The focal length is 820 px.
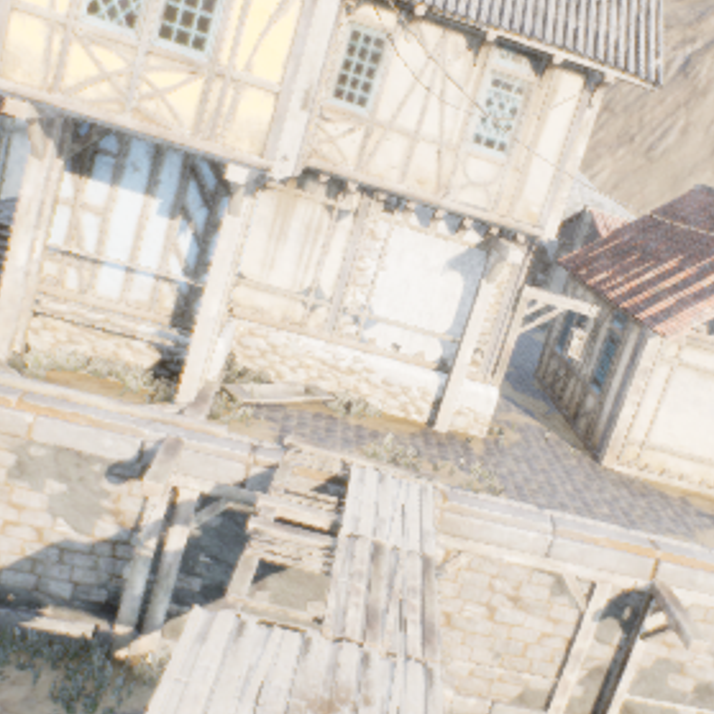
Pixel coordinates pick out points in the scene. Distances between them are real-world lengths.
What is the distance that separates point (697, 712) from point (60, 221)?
1288 cm

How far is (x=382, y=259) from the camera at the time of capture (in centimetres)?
1477

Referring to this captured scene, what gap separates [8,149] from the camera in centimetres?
1610

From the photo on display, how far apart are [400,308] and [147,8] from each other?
684 cm

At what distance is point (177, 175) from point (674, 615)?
987 cm

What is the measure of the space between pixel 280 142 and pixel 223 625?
594cm

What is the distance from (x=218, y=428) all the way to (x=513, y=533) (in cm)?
458

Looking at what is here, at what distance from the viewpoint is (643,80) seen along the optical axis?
42.6ft

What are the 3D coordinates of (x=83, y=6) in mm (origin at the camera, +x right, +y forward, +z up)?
(-3267, 10158, 4279)

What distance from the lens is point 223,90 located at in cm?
1040

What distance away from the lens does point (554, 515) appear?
42.3 ft

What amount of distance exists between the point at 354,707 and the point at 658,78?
10.8m

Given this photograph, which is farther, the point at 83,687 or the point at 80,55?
the point at 83,687

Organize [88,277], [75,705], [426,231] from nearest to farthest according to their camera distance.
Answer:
[75,705] → [88,277] → [426,231]

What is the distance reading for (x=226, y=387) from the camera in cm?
1386

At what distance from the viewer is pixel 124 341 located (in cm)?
1353

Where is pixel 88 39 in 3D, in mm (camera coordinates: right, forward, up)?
(-3234, 10270, 3913)

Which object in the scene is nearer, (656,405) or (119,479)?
(119,479)

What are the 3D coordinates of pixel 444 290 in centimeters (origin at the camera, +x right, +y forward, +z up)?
(166, 1499, 126)

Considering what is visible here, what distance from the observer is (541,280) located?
30.3 metres

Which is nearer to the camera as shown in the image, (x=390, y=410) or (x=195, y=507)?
(x=195, y=507)

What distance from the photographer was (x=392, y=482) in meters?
11.9

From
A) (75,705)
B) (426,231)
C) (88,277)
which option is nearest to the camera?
(75,705)
